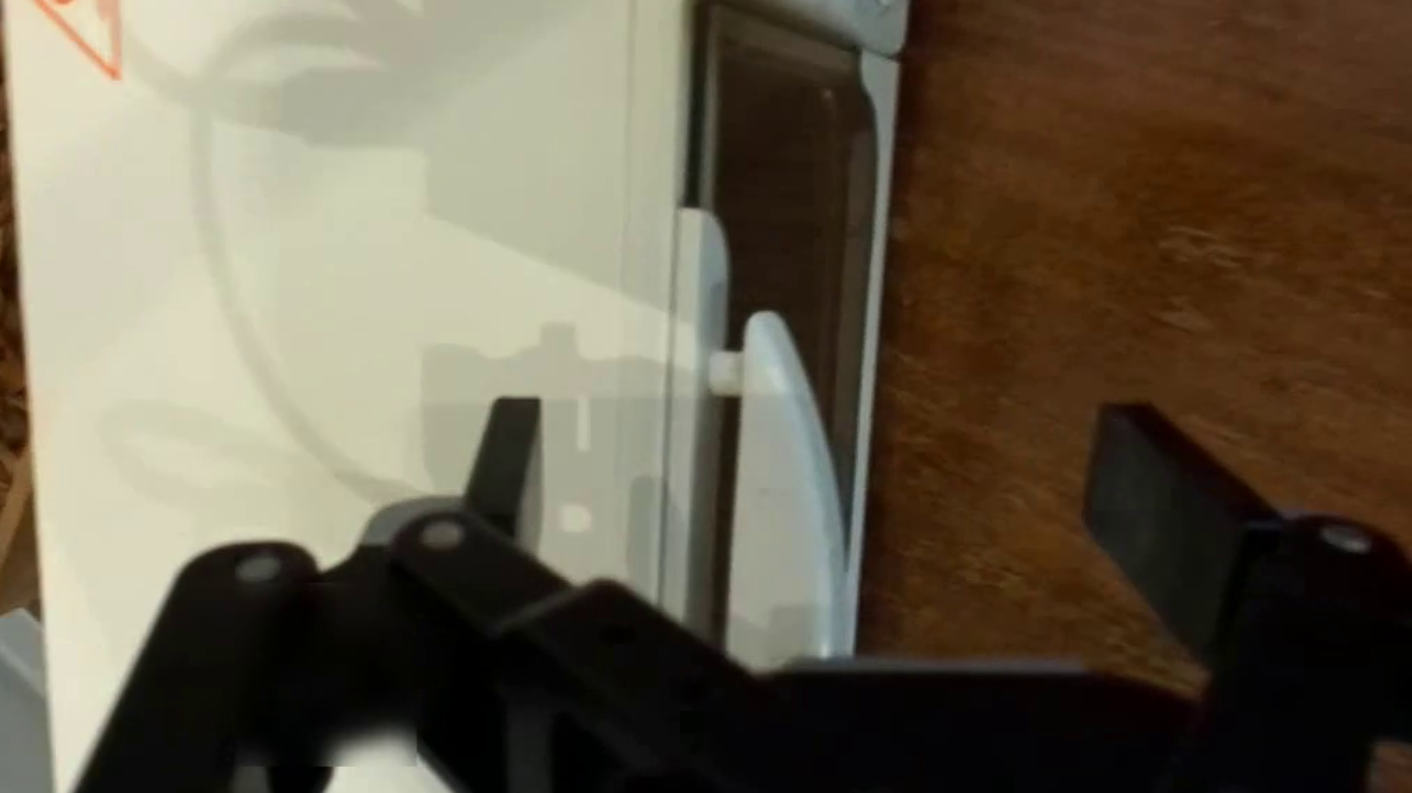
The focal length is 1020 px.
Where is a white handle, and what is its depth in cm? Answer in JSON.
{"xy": [789, 555], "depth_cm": 21.9}
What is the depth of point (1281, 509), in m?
0.348
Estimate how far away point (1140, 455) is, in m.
0.145
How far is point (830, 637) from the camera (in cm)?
21.8
